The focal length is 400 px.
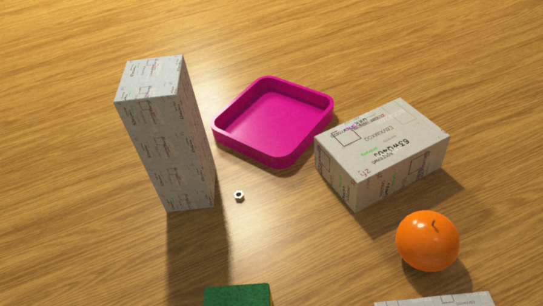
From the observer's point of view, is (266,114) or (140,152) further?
(266,114)

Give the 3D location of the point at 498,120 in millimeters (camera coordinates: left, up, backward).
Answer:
(-359, 51, -631)

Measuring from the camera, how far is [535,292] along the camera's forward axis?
442 mm

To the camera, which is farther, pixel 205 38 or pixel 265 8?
pixel 265 8

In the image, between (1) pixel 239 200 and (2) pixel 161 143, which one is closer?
(2) pixel 161 143

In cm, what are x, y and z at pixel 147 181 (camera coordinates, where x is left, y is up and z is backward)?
(19.0, -4.4, -61.2)

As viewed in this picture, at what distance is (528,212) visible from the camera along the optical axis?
51.2 cm

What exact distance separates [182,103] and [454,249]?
13.34 inches

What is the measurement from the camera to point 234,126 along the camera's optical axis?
0.68 metres

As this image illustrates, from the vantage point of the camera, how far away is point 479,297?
413 millimetres

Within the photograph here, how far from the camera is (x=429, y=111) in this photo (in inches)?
26.02

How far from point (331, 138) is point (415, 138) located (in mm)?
111

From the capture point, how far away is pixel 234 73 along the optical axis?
2.596ft

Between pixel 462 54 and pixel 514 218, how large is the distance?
0.37 m

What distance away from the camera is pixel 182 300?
47.4 centimetres

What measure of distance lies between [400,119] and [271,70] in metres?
0.31

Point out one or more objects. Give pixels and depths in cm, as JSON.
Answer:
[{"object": "tray", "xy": [273, 121], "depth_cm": 67.7}, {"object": "box", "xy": [168, 131], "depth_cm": 45.8}]

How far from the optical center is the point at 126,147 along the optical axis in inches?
26.41
